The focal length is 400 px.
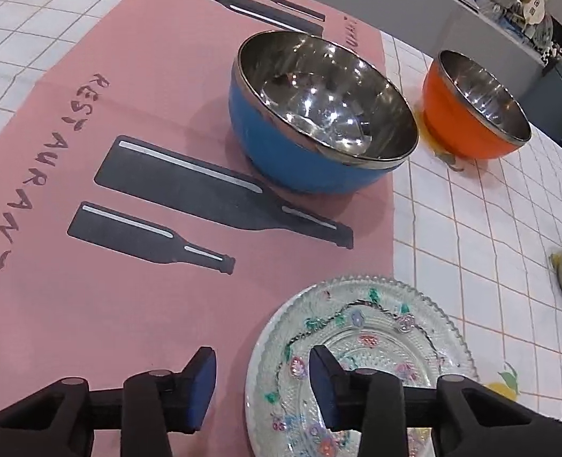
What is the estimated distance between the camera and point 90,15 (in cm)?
31.1

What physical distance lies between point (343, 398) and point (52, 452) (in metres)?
0.069

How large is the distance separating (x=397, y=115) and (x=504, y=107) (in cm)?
21.2

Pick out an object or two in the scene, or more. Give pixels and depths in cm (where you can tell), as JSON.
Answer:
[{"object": "orange steel-lined bowl", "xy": [473, 109], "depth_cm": 32.1}, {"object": "clear glass plate", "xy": [378, 326]}, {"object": "blue steel-lined bowl", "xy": [318, 117], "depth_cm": 27.8}]

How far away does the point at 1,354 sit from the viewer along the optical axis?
0.521 feet

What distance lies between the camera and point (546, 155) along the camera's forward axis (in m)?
0.525

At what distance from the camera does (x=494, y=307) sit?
0.302m

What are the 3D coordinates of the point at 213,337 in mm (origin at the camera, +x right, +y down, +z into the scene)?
(-36, 58, 208)

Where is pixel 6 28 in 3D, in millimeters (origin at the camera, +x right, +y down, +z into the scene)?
(-249, -193, 271)

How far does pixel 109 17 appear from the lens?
317 millimetres

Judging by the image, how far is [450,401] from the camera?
8.2 cm

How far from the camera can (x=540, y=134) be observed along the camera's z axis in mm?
562

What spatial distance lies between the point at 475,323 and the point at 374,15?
139.0 cm

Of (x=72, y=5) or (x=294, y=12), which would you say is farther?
(x=294, y=12)

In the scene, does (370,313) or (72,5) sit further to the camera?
(72,5)

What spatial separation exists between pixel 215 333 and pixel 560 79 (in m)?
1.646

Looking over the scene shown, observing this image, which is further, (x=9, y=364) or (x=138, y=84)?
(x=138, y=84)

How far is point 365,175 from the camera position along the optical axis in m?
0.230
